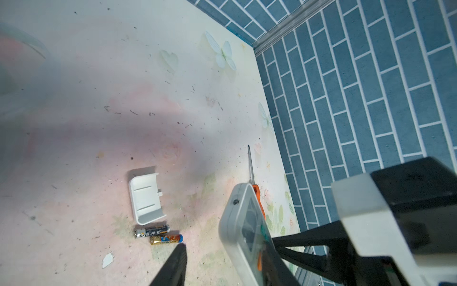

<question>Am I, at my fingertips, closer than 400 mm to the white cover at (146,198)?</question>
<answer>Yes.</answer>
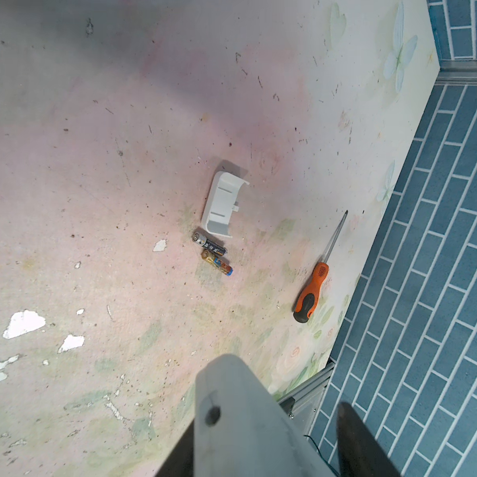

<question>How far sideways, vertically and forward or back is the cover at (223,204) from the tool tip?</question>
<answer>47 mm to the left, 15 mm up and 199 mm forward.</answer>
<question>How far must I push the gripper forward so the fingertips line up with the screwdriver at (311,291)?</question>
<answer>Roughly 316 mm.</answer>
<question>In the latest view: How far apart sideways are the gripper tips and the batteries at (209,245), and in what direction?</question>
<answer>61 mm to the left.</answer>
